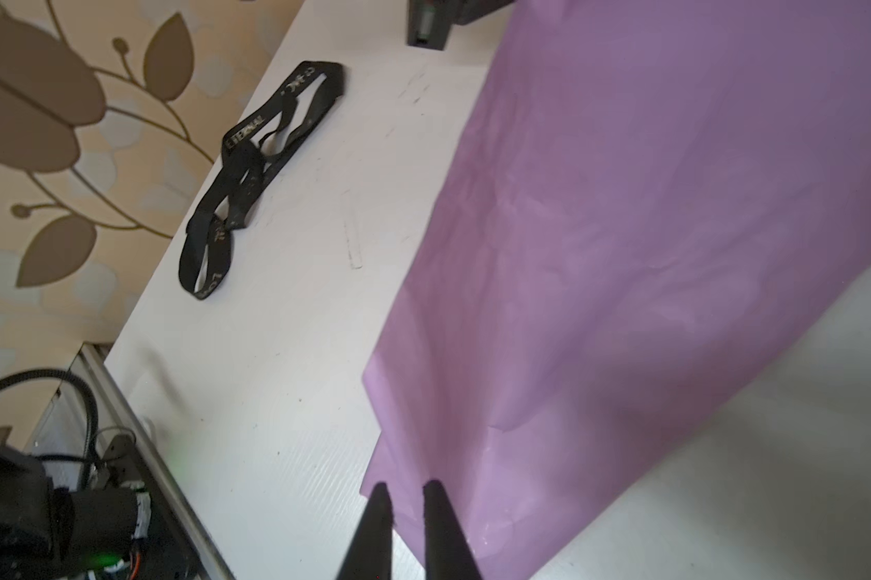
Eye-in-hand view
If the camera turned away from the paper located at (570, 249) by mistake, from which edge of the view would the paper located at (570, 249) leave, right or left?
Right.
Would you need to subtract from the paper located at (570, 249)'s x-coordinate to reach the centre's x?
Yes.
